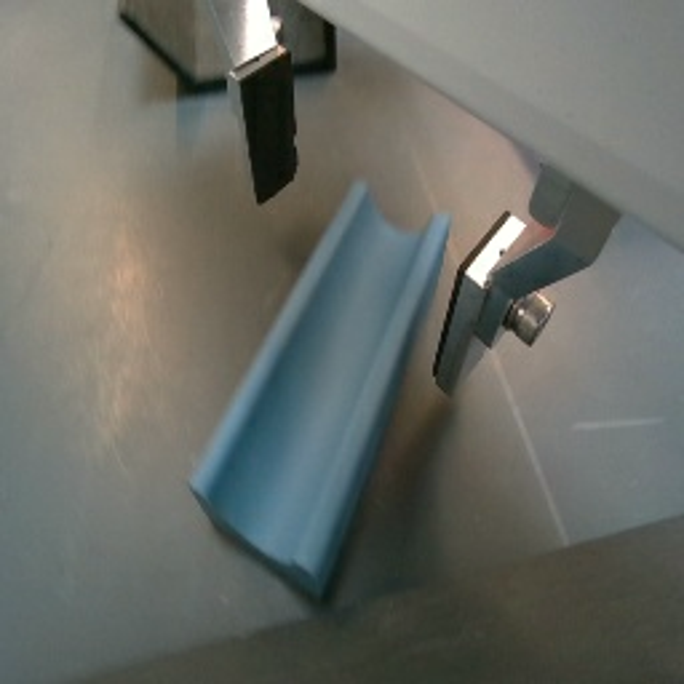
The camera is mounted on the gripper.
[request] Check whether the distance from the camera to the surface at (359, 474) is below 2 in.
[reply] No
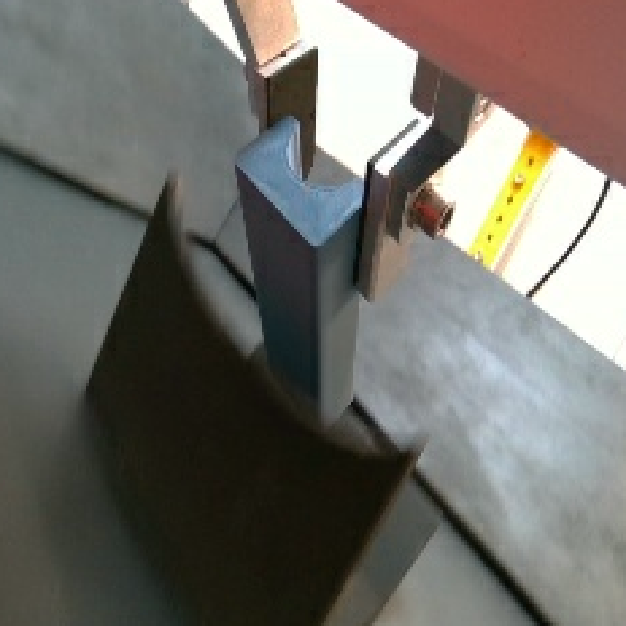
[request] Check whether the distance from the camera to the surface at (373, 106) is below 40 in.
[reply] Yes
